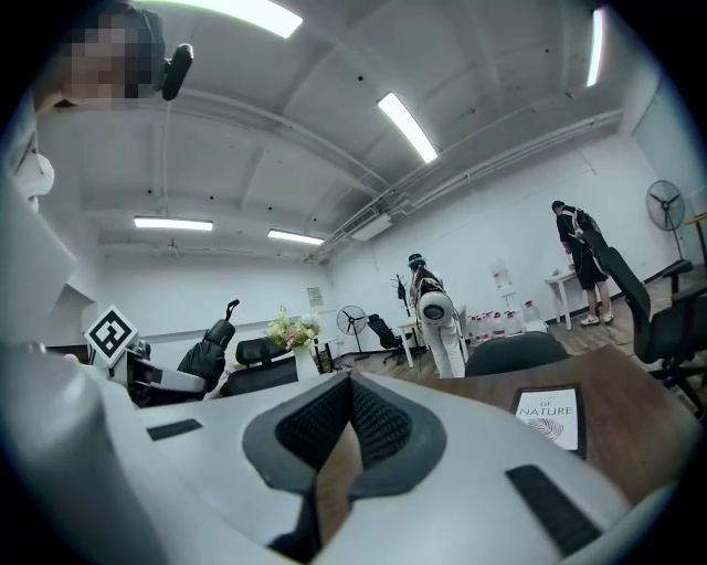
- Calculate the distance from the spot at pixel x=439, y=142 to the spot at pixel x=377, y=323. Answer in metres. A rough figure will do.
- 3.63 metres
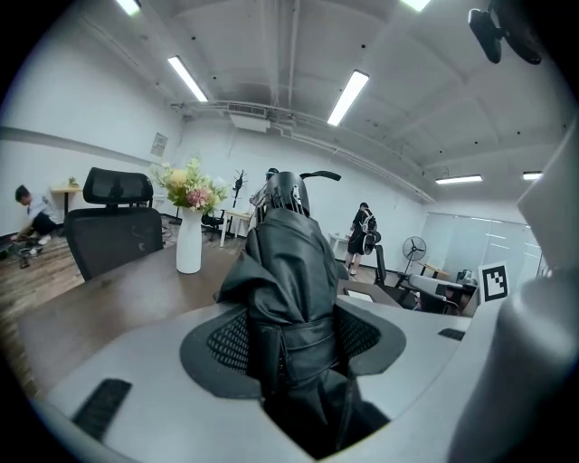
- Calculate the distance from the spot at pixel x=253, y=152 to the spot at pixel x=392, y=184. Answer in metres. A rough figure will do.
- 3.99 metres
